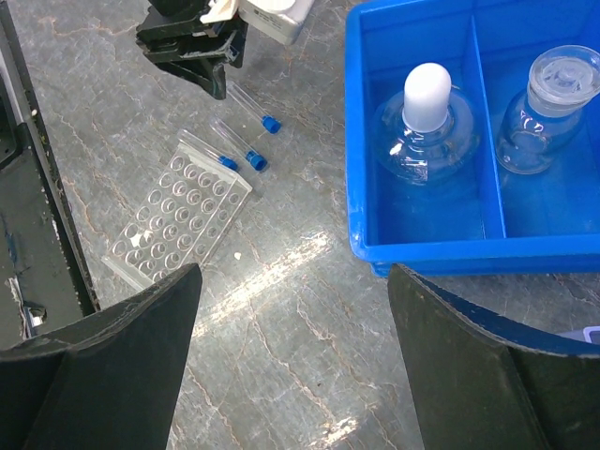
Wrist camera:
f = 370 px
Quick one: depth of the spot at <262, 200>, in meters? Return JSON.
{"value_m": 0.346}
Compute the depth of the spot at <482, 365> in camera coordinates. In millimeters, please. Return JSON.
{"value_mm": 76}
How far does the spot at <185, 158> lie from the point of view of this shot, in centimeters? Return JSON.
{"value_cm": 34.5}
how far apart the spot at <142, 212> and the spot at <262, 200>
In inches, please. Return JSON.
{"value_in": 4.5}
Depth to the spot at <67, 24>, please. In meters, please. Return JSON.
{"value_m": 0.521}
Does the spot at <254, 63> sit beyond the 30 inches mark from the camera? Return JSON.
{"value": false}
